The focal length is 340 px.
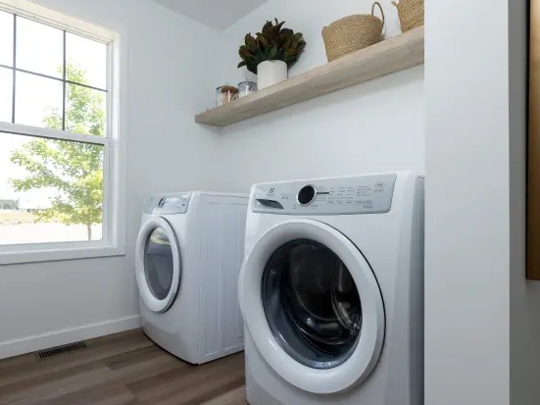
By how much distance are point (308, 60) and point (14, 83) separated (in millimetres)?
1774

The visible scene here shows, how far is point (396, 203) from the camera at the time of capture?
0.98 metres

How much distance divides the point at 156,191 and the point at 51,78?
0.95m

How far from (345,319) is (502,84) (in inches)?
31.3

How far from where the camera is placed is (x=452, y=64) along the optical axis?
84 centimetres

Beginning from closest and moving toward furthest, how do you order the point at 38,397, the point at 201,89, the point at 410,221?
the point at 410,221 < the point at 38,397 < the point at 201,89

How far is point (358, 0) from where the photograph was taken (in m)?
1.99

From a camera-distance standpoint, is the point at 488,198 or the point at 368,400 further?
the point at 368,400

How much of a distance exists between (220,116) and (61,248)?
138cm

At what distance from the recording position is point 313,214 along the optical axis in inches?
44.2

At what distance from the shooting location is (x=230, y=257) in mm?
1855

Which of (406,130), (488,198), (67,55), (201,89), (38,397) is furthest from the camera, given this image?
(201,89)

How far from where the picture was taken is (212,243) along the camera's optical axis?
5.84 ft

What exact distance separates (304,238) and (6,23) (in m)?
2.16

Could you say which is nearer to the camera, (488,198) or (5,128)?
(488,198)

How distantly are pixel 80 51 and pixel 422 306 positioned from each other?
7.99 feet

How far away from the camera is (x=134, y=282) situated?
88.4 inches

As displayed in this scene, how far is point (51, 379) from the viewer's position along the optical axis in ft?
4.99

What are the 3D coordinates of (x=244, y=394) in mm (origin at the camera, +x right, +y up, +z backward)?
(-118, -848, -1479)

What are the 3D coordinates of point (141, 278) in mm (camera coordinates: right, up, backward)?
(-801, -475, -2038)

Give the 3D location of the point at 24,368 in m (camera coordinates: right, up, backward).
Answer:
(-1.26, -0.85, -1.62)

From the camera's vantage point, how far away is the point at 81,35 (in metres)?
2.18
